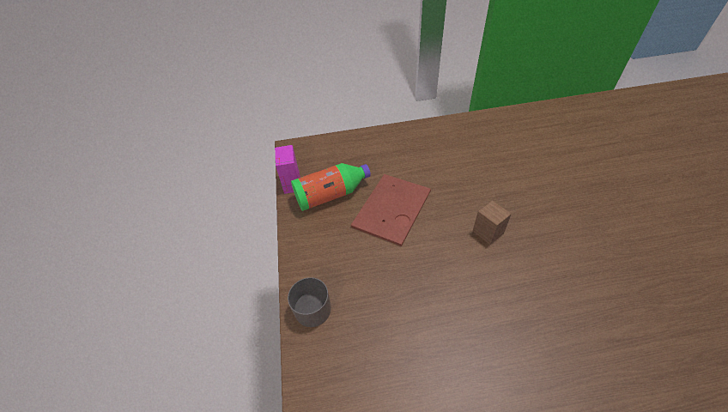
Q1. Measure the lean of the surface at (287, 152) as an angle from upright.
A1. about 90 degrees

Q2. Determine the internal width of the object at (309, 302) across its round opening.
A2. about 2.6 inches

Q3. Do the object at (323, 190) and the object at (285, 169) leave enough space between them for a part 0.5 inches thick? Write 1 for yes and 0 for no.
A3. 0

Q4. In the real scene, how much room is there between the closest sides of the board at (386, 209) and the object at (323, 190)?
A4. about 1.0 inches

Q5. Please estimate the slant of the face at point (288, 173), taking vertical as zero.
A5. about 0 degrees

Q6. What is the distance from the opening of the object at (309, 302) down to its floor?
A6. about 1.9 inches

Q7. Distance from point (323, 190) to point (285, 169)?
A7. about 3.8 inches

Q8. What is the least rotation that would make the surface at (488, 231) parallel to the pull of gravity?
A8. about 0 degrees

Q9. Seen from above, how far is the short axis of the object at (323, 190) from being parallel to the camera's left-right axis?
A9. about 69 degrees

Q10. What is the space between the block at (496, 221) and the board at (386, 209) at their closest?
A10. about 4.5 inches

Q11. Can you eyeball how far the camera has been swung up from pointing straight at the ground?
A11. about 41 degrees

